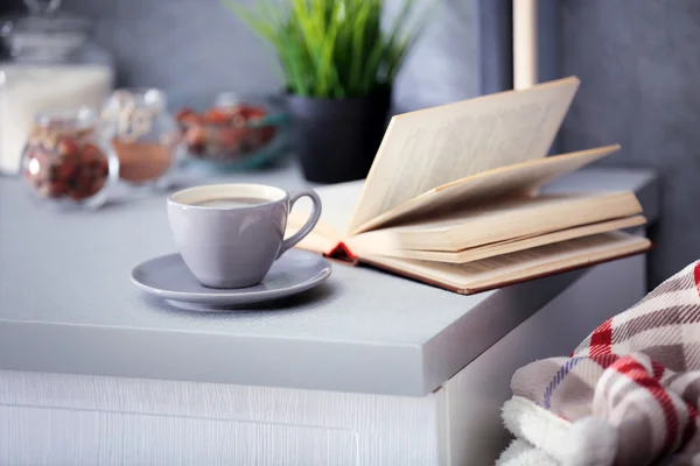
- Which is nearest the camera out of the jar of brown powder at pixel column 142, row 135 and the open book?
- the open book
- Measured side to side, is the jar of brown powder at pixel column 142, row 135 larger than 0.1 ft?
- yes
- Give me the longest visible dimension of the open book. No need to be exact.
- around 1 ft
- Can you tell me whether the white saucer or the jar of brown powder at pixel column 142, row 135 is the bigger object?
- the white saucer
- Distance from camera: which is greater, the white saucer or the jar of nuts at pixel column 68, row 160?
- the jar of nuts
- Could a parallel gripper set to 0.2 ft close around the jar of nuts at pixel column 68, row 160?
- no
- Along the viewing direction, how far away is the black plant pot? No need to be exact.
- around 5 ft
